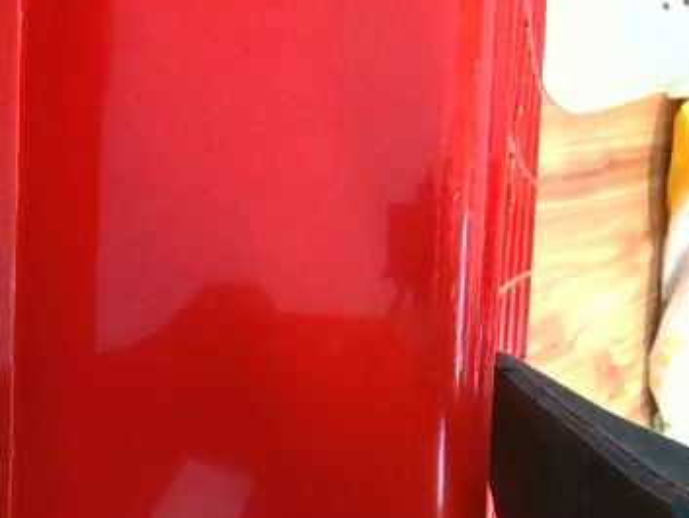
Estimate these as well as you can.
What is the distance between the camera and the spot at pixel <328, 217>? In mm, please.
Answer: About 111 mm
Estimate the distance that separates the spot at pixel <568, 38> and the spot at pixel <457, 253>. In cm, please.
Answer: About 39.2 cm
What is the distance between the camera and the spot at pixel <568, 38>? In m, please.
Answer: About 0.463 m
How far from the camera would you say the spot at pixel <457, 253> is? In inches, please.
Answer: About 4.3 in
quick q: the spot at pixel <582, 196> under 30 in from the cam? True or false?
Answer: True
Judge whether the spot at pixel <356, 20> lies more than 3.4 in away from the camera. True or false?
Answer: True
